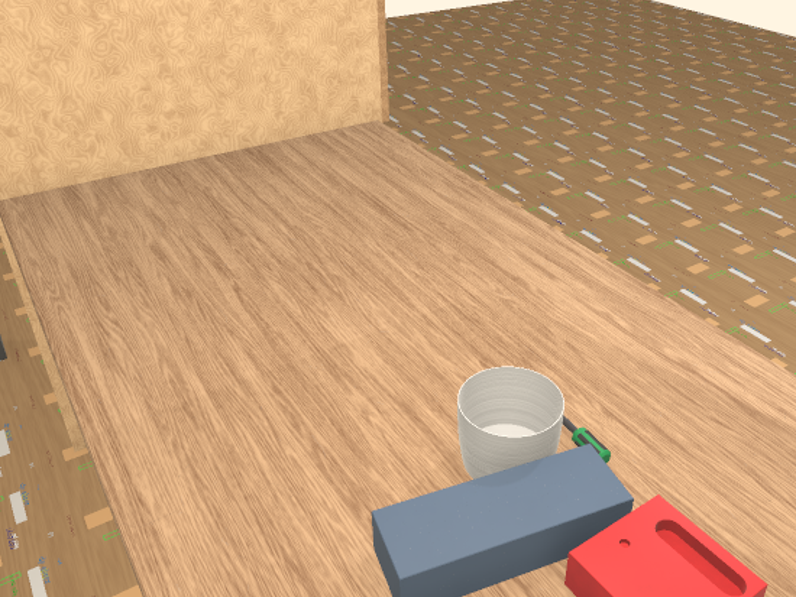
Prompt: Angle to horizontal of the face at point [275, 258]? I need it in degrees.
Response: 0 deg

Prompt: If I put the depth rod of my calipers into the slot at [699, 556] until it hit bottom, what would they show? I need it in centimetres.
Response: 1.6cm

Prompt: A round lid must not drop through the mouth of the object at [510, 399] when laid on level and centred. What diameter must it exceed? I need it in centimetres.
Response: 12.0cm

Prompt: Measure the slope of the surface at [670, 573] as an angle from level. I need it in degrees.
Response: 0 deg

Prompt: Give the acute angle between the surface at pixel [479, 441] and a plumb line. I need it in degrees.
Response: 1 deg

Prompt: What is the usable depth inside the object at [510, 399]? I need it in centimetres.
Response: 8.6cm

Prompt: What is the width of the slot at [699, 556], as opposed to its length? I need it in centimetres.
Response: 2.8cm

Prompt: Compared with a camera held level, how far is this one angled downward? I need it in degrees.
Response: 33 deg

